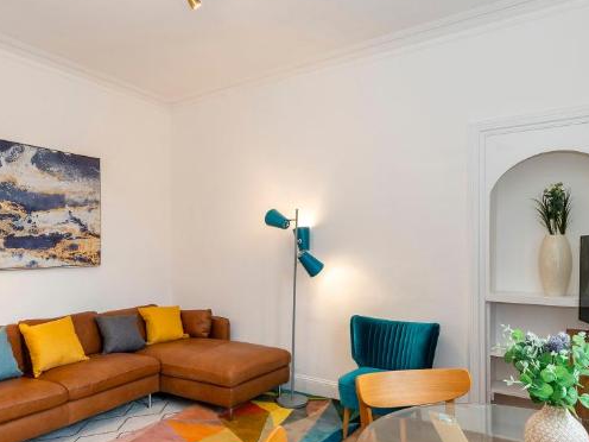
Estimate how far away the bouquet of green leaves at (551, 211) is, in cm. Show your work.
Edges: (553, 182), (553, 235)
Real size: about 37.8 cm
Size in pixels = 235 - 182 = 53 px
Focal length: about 450 px
Distance from the camera = focal length * real size / size in pixels = 450 * 37.8 / 53 = 320.9 cm
